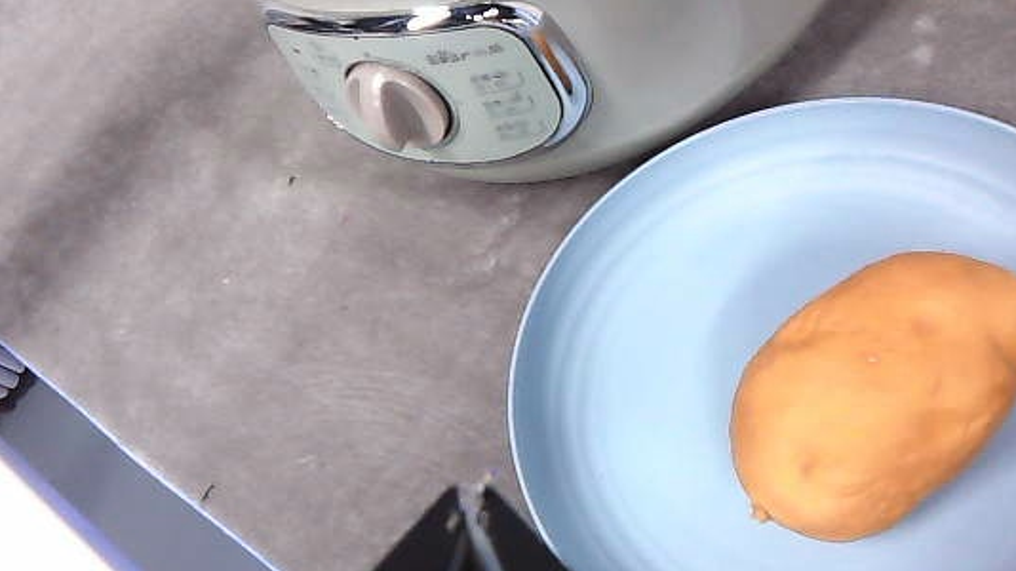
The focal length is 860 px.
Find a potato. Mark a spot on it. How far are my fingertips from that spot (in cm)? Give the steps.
Where the fingertips would meet: pixel (469, 509), depth ≈ 13.4 cm
Potato: pixel (887, 393), depth ≈ 22.4 cm
Forward = object depth - fingertip depth = 22.4 - 13.4 = 9.0 cm
Right of the fingertips ≈ 10.8 cm
Down from the fingertips ≈ -1.3 cm
Straight-line distance = √(forward² + right² + down²) = √(9.0² + 10.8² + (-1.3)²) = 14.1 cm
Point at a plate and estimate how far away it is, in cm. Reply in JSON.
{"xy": [645, 328], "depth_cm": 31.8}
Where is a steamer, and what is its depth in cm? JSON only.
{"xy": [703, 4], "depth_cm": 27.7}
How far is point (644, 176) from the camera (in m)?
0.319
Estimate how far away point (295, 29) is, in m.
0.296
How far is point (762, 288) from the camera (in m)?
0.306
